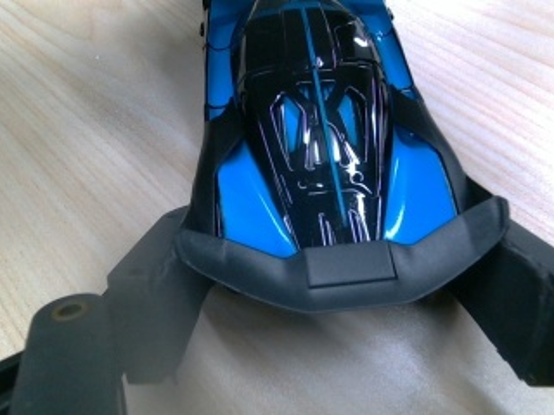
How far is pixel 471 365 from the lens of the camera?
0.092m

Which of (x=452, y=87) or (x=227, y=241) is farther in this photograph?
(x=452, y=87)

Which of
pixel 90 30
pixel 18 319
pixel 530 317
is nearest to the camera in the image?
pixel 530 317

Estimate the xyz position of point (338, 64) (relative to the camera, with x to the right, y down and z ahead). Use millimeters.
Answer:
(14, -33, 85)

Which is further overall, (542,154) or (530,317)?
(542,154)

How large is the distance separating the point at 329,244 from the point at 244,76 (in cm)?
4.5

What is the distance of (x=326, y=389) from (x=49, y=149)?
0.120 metres

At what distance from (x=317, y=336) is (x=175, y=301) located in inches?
1.65

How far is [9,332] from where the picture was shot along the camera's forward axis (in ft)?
0.337

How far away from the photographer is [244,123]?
0.084m

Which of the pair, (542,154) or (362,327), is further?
(542,154)

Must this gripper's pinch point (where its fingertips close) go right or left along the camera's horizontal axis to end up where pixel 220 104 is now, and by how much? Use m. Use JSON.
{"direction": "left", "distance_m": 0.028}

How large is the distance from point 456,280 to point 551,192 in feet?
0.174

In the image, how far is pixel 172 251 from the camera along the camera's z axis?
0.073 meters

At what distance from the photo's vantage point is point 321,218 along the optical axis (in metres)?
0.072

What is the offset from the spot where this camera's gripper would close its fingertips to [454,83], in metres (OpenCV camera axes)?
(0.054, -0.054, 0.030)

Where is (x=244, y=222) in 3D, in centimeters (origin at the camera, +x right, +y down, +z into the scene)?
(-0.6, 0.3, 7.3)

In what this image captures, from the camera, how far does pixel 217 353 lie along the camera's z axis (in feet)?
0.318

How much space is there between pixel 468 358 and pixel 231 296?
63 mm

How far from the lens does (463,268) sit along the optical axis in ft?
0.204

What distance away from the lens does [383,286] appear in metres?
0.061

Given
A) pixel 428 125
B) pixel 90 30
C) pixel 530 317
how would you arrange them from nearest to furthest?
pixel 530 317
pixel 428 125
pixel 90 30

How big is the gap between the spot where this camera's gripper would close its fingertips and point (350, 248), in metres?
0.047

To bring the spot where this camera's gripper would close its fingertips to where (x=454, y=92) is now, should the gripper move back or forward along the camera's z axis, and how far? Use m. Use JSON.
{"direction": "forward", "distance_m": 0.027}

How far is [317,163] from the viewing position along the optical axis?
0.077 meters

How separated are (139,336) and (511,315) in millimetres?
67

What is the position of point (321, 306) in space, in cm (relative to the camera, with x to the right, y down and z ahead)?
(0.7, 1.6, 6.0)
